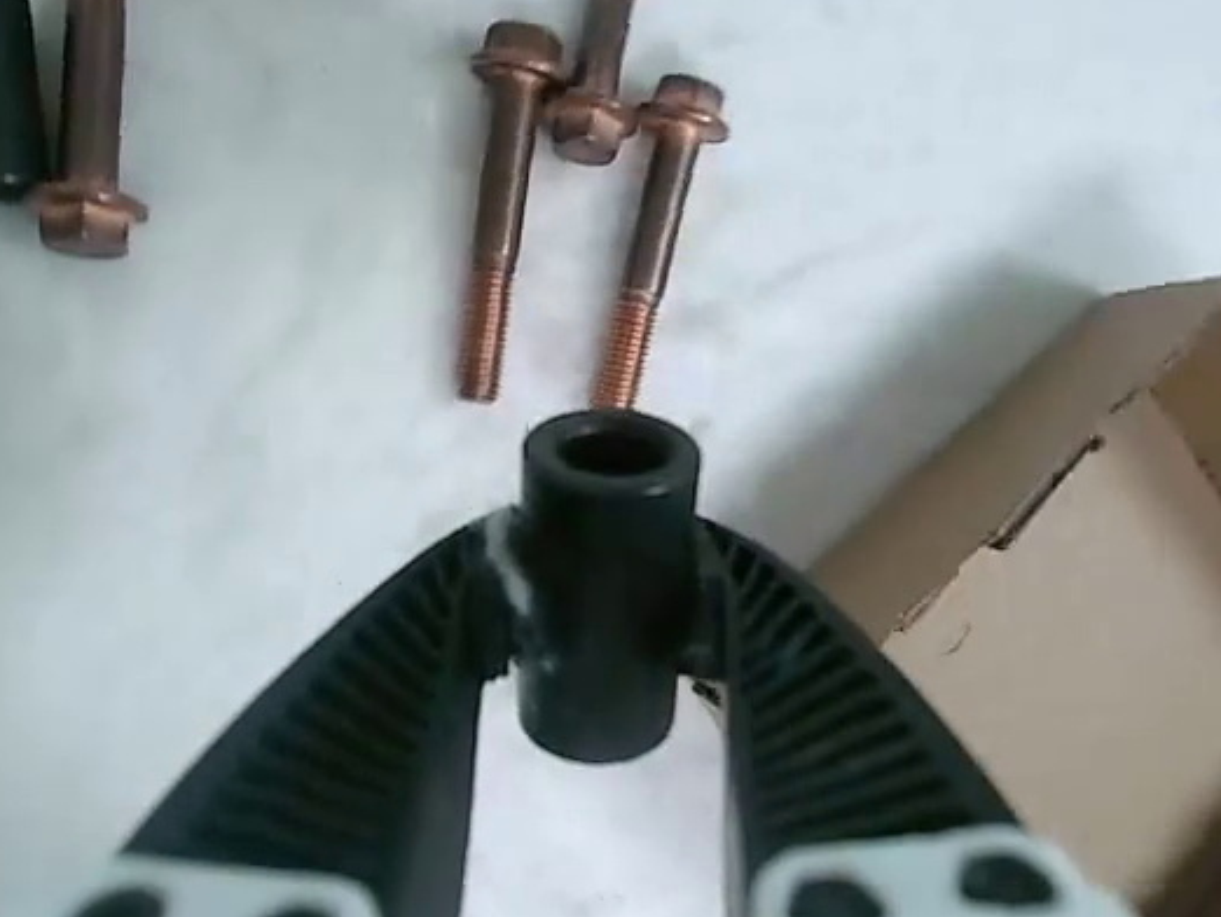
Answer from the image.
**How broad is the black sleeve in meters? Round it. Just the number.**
0.02

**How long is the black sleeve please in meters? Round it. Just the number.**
0.04

